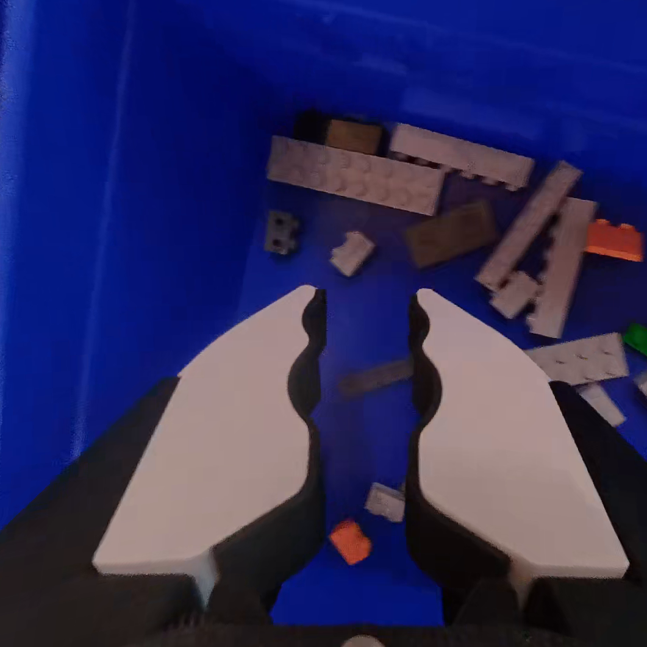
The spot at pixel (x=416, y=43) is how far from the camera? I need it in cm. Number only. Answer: 11.1
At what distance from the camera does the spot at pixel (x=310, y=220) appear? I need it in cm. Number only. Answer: 19.6
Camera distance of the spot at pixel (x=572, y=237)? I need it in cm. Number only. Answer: 15.9
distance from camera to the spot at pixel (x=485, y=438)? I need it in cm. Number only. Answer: 7.9
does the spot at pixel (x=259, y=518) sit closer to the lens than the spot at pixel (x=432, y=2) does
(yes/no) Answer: Yes
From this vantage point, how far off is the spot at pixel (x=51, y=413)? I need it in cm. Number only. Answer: 14.3
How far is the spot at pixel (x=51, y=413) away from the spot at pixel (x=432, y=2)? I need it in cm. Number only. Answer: 13.7
